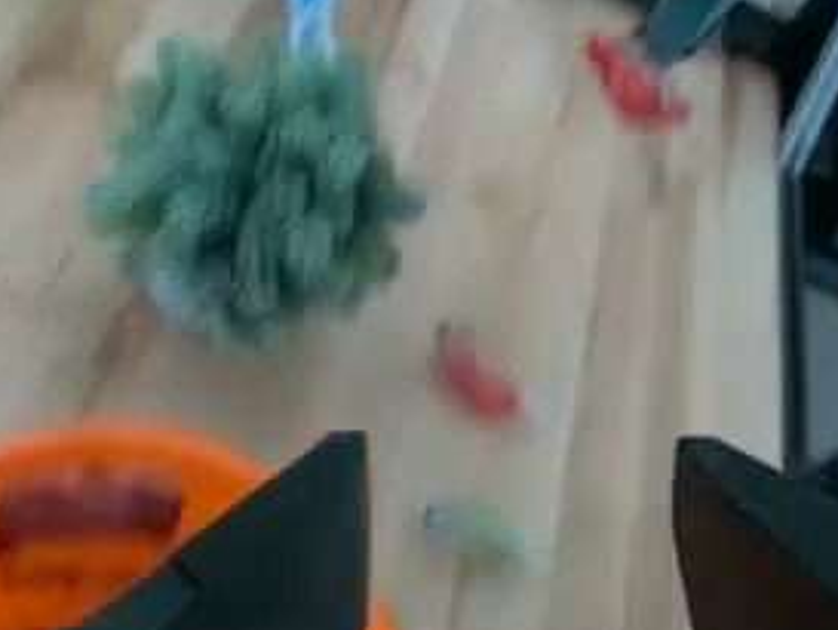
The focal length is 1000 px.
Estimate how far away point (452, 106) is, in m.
0.662
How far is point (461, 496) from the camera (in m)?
0.501
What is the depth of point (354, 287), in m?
0.424
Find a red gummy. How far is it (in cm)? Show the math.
Position in the image: (649, 109)
Endpoints: (587, 38), (667, 127)
Apparent size = sqrt((667 - 587)^2 + (127 - 38)^2) = 120 px
Actual size: about 9.2 cm
Distance = focal length * actual size / apparent size = 1000 * 9.2 / 120 = 76.7 cm
